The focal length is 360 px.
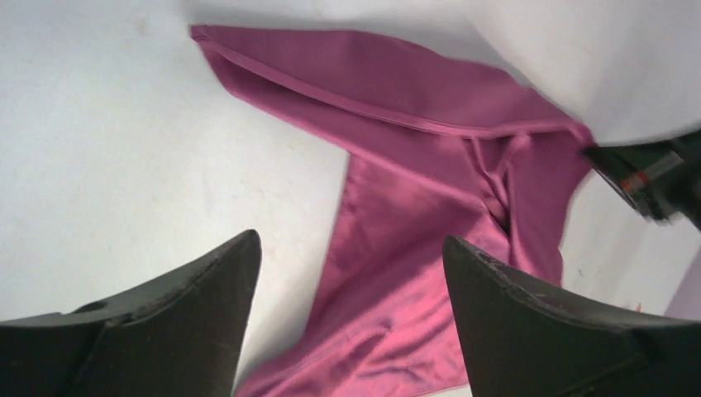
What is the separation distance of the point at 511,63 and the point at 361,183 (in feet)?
0.600

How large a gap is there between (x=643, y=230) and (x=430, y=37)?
0.506m

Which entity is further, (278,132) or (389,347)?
(389,347)

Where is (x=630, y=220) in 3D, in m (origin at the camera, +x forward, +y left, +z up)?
(0.516, -0.408, -0.030)

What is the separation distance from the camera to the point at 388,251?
315 millimetres

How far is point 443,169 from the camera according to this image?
0.311 metres

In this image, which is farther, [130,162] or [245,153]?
[245,153]

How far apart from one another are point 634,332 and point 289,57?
22.8cm

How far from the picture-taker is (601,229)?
484 mm

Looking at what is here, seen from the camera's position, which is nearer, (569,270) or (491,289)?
(491,289)

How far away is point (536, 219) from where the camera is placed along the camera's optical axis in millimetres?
396

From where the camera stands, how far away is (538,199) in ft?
1.286

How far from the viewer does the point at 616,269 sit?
0.539 m

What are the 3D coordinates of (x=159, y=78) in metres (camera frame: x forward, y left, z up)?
(0.203, 0.111, 0.070)

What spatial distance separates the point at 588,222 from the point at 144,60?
1.683 ft

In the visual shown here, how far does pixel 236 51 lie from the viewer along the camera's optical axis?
0.213 m

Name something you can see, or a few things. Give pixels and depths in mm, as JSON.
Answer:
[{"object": "napkin", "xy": [431, 190], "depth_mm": 315}]

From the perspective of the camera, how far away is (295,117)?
0.244 meters
